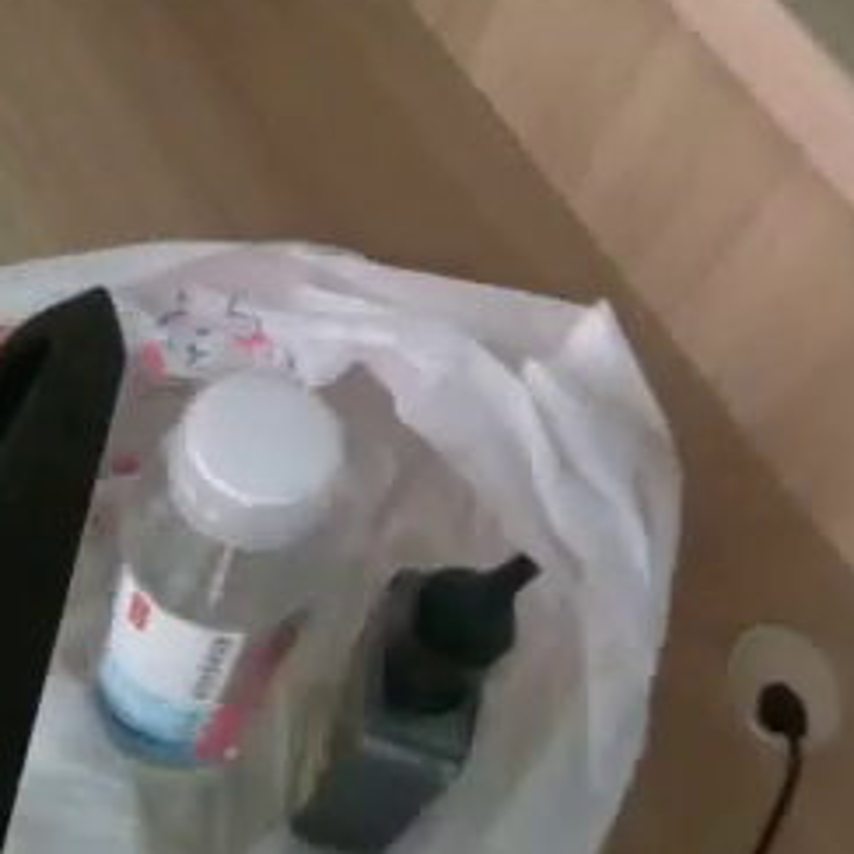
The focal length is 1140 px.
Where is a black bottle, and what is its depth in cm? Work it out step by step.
Pixel: (386, 754)
Edge pixels: (352, 666), (474, 727)
Size in pixels = √((474 - 352)² + (727 - 666)²) = 136 px
True size ≈ 4.1 cm
Depth = focal length × true size / size in pixels = 1140 × 4.1 / 136 = 34.4 cm
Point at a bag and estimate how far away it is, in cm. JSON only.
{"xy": [481, 379], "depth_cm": 38.9}
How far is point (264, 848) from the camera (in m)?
0.379
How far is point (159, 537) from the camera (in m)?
0.281
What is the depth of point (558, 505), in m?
0.371
